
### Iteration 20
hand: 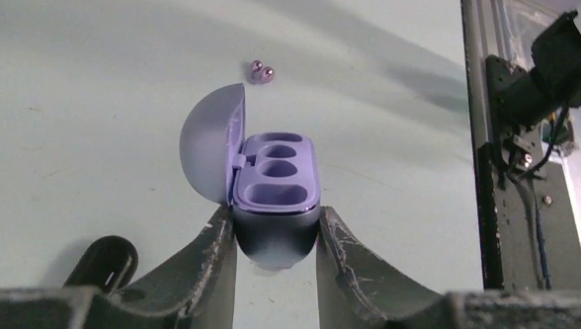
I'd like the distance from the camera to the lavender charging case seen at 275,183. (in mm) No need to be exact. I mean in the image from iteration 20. The camera is 128 mm from the lavender charging case seen at 275,183.
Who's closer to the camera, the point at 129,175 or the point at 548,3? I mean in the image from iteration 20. The point at 129,175, I think.

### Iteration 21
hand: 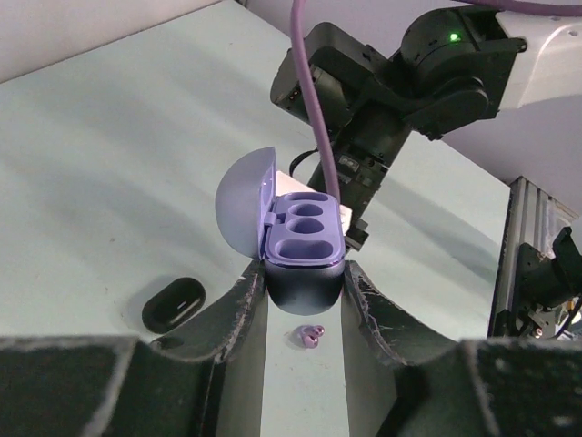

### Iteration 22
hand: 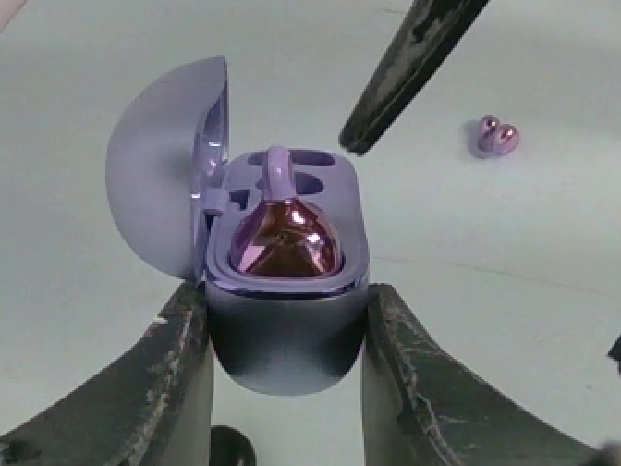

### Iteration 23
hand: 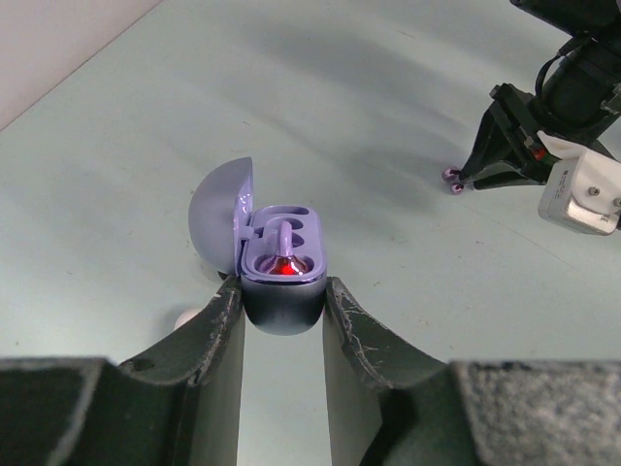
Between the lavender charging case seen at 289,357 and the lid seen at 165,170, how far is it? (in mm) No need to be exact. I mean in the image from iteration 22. About 36 mm, straight-line.
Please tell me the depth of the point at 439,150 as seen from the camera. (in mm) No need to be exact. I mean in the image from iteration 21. Close to 766 mm.
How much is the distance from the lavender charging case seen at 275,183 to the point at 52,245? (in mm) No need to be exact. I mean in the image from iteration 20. Roughly 272 mm in a straight line.
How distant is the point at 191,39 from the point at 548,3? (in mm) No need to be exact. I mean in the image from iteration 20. I get 680 mm.
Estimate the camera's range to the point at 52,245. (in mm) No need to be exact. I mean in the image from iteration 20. Around 325 mm.
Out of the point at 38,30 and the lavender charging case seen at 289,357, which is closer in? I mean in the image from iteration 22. The lavender charging case seen at 289,357 sits closer.
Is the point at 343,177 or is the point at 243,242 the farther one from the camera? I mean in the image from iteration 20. The point at 343,177 is the more distant one.
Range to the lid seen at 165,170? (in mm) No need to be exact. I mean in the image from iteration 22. About 125 mm.
